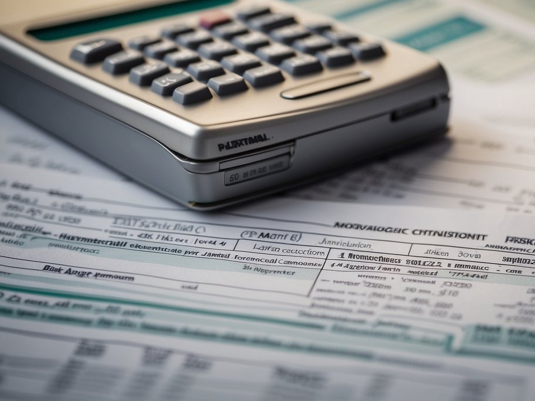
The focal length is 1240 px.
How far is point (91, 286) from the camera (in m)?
0.25
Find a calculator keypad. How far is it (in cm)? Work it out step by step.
Position in the image: (230, 54)
Edges: (72, 58), (381, 50)
Size in the image = sqrt((381 - 72)^2 + (58 - 50)^2) = 309 px
Actual size: about 7.3 cm
Depth = focal length * actual size / size in the image = 1240 * 7.3 / 309 = 29.3 cm
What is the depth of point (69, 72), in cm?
28.7
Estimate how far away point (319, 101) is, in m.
0.28
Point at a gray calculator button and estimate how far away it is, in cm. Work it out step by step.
Position in the image: (94, 50)
Edges: (69, 56), (120, 44)
Size in the image = sqrt((120 - 69)^2 + (56 - 44)^2) = 52 px
Actual size: about 1.2 cm
Depth = focal length * actual size / size in the image = 1240 * 1.2 / 52 = 28.6 cm
